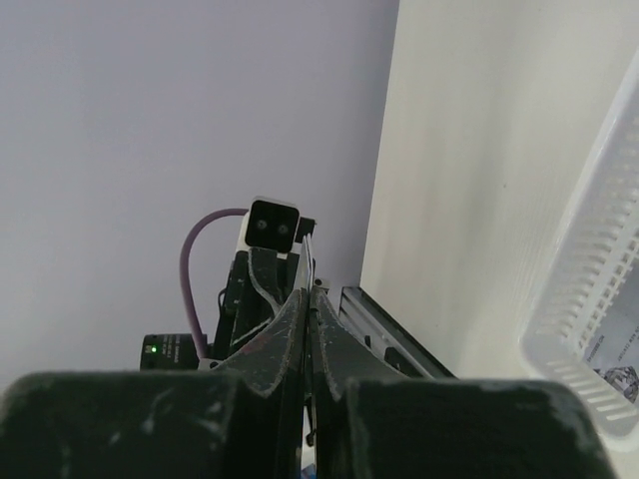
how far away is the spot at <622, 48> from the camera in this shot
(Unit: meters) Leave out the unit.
0.279
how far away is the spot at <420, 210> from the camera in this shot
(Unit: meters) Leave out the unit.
0.526
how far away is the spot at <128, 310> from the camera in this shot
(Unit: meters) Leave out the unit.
0.669
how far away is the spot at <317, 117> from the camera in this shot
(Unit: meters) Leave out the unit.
0.675
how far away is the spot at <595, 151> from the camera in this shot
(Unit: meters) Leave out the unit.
0.260
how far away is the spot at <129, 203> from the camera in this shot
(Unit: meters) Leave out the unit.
0.624
